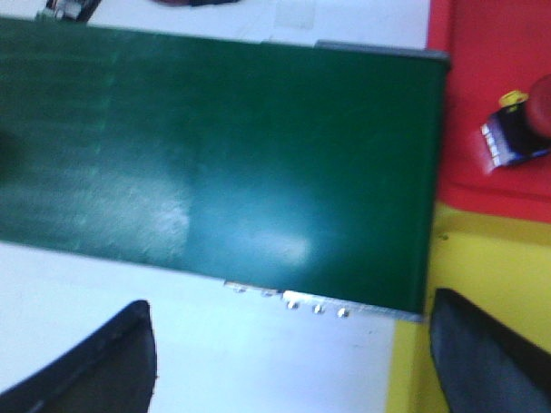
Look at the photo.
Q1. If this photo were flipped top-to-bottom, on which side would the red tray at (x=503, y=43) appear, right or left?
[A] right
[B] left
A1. [A]

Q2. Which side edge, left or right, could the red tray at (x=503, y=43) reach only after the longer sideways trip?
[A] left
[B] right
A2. [A]

